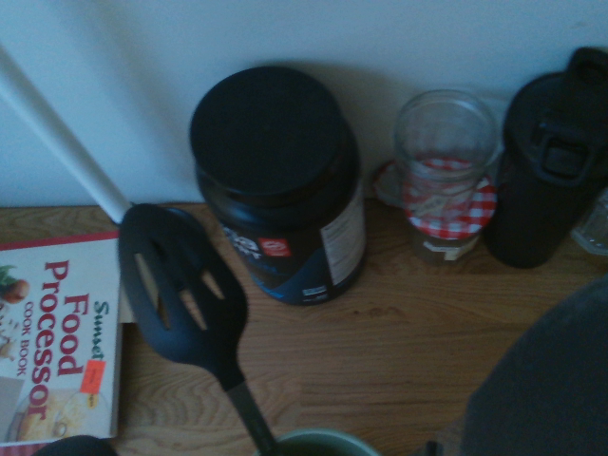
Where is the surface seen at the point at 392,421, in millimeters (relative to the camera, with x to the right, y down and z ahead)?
(79, 179, 523)

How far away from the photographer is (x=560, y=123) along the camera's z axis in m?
0.380

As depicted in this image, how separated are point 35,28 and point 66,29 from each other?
0.068ft

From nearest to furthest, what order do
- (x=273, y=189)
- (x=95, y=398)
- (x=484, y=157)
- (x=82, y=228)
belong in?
(x=273, y=189) → (x=484, y=157) → (x=95, y=398) → (x=82, y=228)

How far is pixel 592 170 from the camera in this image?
0.390 meters

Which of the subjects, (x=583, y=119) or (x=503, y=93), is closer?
(x=583, y=119)

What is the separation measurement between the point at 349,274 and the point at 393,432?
147 millimetres

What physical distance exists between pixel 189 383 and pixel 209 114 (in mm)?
284

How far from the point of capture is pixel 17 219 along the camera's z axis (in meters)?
0.641

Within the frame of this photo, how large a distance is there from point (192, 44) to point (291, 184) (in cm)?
14.0

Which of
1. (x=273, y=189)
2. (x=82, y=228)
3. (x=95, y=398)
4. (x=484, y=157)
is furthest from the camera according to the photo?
(x=82, y=228)

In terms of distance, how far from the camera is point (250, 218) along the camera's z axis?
0.391 m

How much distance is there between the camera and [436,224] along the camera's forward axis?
1.621 feet

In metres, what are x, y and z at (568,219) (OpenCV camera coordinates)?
(0.211, -0.002, 0.466)

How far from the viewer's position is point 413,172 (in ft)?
1.464

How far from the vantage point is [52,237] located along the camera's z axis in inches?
24.77

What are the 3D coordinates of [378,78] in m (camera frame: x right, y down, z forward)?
(0.057, -0.113, 0.452)

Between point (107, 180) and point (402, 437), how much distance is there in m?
0.338

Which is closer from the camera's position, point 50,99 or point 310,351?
point 50,99

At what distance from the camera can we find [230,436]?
53.2cm

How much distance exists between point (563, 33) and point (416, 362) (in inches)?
12.03

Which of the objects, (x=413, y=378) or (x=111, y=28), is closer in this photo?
(x=111, y=28)

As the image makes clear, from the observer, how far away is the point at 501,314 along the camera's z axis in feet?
1.812
